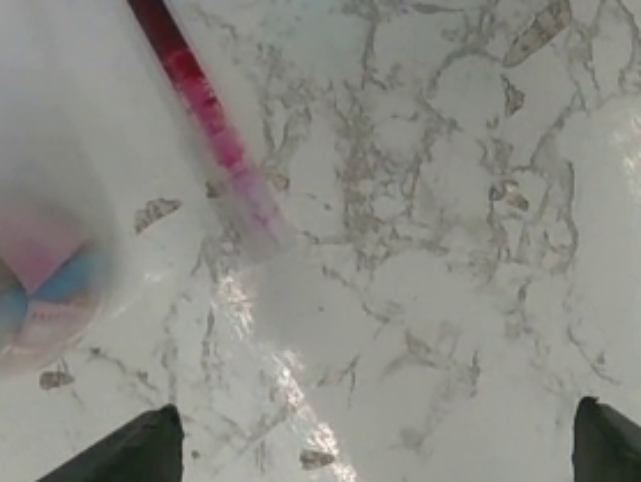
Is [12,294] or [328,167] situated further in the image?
[328,167]

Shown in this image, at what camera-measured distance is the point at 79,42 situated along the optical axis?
10.87 inches

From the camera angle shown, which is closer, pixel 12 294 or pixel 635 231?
pixel 12 294

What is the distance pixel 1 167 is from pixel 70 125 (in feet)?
0.081

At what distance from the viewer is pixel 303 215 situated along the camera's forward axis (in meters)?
0.278

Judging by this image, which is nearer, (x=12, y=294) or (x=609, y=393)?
(x=12, y=294)

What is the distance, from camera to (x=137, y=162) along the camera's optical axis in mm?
279

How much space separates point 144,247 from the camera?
281mm

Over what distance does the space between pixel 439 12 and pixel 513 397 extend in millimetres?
120

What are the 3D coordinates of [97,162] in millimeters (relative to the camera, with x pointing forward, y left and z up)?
(279, 66, 23)

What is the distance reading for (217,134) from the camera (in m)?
0.268

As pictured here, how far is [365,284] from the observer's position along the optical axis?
279mm

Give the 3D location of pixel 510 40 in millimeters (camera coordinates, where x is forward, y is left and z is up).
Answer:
(270, -57, 59)

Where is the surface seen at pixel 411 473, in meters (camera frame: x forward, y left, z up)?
(0.285, -0.029, -0.075)

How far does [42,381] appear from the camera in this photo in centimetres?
28.7

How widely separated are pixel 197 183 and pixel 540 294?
110 mm

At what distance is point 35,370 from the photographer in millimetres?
266

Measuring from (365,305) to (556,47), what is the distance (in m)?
0.096

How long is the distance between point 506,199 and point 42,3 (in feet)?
0.487

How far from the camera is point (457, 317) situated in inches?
10.98

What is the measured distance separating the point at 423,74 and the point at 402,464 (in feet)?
0.398
